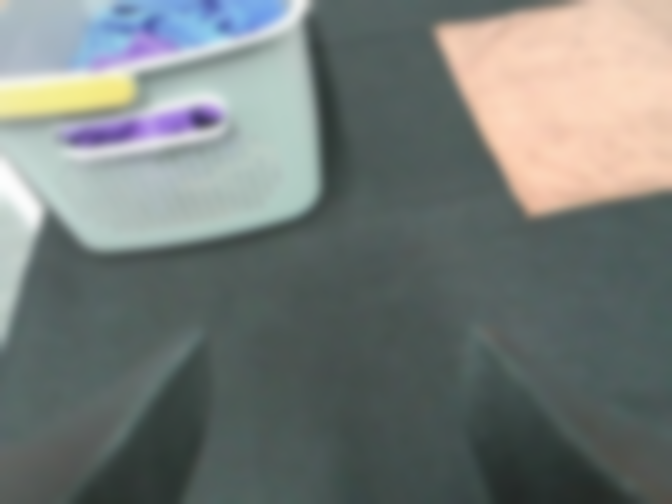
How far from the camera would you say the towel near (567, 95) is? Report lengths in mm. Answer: It's roughly 558 millimeters from the lens.
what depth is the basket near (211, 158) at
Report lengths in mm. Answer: It's roughly 394 millimeters from the lens.
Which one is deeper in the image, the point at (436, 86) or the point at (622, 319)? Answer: The point at (436, 86) is the more distant one.
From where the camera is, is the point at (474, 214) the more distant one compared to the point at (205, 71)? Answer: yes
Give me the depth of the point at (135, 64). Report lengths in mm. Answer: Roughly 326 millimeters from the viewpoint.
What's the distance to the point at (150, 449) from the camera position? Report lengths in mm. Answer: Close to 86 millimeters.
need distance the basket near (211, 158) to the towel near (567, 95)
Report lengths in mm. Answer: About 390 millimeters, straight-line.
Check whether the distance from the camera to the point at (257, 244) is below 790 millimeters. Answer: yes
